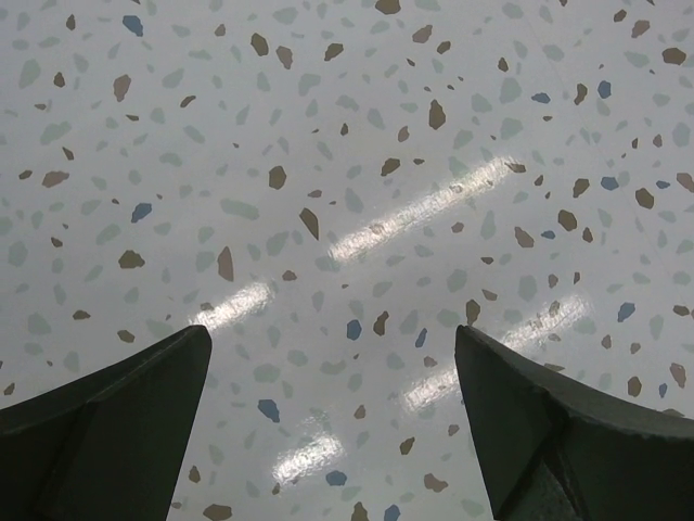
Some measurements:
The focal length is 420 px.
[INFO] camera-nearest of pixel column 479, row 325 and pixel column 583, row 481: pixel column 583, row 481
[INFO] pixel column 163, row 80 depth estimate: 33.9 cm
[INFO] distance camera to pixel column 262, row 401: 32.4 cm
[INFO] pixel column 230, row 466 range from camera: 31.9 cm
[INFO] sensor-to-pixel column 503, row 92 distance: 35.3 cm
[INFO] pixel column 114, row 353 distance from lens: 32.1 cm
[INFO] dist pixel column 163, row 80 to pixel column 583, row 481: 38.0 cm
